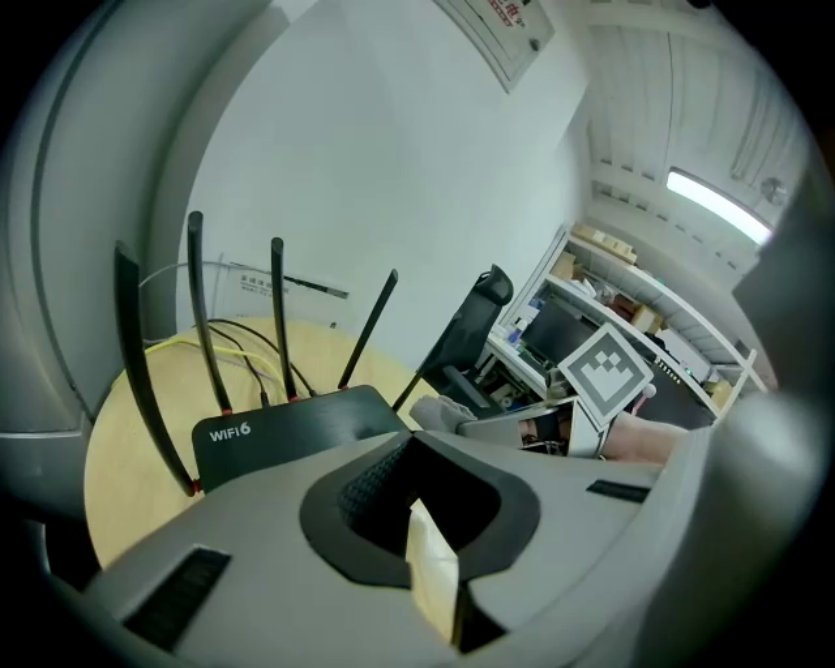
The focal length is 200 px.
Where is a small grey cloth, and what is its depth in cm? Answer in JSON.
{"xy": [439, 414], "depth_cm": 22.4}
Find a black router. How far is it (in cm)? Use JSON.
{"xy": [291, 423], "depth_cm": 18.7}
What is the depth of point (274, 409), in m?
0.188
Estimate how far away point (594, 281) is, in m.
1.657
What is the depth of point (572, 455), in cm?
11.6
